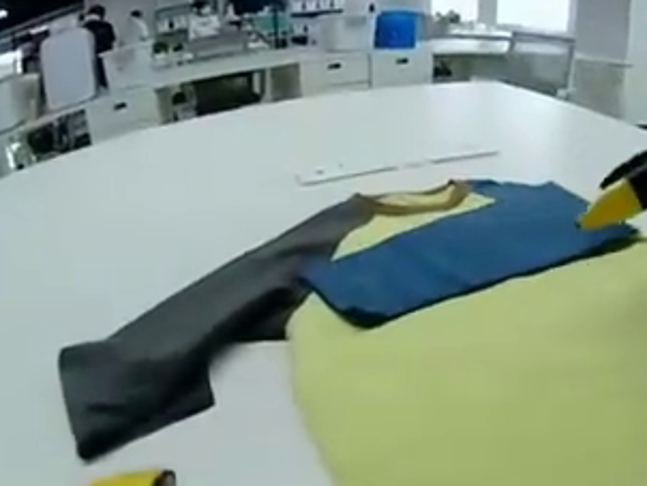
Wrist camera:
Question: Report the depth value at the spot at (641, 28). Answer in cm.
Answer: About 318.4 cm from the camera.

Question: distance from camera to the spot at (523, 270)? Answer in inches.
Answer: Close to 13.5 in.

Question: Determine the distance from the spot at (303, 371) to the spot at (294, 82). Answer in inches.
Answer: roughly 96.1 in

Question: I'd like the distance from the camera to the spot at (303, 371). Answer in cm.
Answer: It's roughly 27.8 cm from the lens.

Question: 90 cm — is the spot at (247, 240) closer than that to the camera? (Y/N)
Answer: Y

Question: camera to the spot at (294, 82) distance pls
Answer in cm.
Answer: It's 249.9 cm away.

